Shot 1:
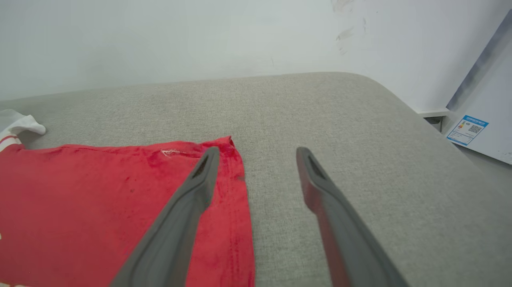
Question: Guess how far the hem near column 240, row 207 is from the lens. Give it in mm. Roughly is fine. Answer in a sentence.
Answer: The z-distance from the camera to the hem near column 240, row 207 is 170 millimetres.

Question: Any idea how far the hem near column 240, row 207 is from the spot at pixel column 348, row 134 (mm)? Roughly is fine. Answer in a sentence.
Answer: Between the hem near column 240, row 207 and the spot at pixel column 348, row 134, the distance is 166 millimetres.

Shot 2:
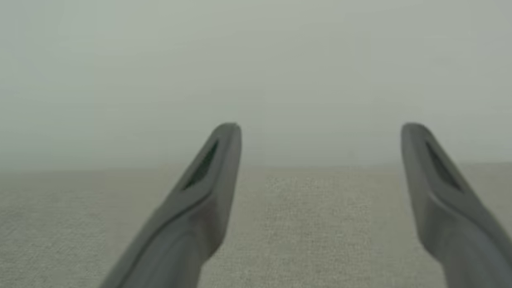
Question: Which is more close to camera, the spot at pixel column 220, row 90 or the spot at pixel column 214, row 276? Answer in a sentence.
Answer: Comparing the spot at pixel column 220, row 90 with the spot at pixel column 214, row 276, the nearer to the camera is the spot at pixel column 214, row 276.

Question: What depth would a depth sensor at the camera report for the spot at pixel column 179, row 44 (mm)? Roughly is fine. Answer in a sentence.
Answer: The z-distance from the camera to the spot at pixel column 179, row 44 is 637 millimetres.

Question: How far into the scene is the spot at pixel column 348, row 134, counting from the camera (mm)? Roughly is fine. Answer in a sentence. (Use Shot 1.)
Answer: The range from the camera to the spot at pixel column 348, row 134 is 246 millimetres.

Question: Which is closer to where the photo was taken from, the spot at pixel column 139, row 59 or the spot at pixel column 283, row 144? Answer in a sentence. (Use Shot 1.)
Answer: Looking at the spot at pixel column 139, row 59 and the spot at pixel column 283, row 144, the camera sits closer to the spot at pixel column 283, row 144.

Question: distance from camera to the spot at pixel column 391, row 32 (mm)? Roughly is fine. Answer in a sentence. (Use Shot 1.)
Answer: The spot at pixel column 391, row 32 appears at a camera distance of 536 millimetres.

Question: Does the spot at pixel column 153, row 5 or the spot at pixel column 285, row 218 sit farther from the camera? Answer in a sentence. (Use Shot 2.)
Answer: When the spot at pixel column 153, row 5 and the spot at pixel column 285, row 218 are compared by camera distance, the farther is the spot at pixel column 153, row 5.

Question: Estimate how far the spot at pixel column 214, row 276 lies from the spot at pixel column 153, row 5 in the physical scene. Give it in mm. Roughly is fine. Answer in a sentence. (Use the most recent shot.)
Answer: The distance of the spot at pixel column 153, row 5 from the spot at pixel column 214, row 276 is about 433 millimetres.

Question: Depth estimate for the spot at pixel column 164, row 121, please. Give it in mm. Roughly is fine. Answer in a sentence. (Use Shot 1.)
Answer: By my estimate, the spot at pixel column 164, row 121 is 269 millimetres from the camera.

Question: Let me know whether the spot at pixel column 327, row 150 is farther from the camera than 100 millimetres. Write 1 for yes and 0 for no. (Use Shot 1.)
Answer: 1

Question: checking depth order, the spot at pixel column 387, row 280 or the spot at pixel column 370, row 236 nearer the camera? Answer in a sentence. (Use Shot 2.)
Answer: The nearer to the camera, of the spot at pixel column 387, row 280 and the spot at pixel column 370, row 236, is the spot at pixel column 387, row 280.

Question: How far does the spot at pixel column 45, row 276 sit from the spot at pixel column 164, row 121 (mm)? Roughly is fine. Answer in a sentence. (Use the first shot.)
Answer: Measured point to point, the spot at pixel column 164, row 121 and the spot at pixel column 45, row 276 are 190 millimetres apart.

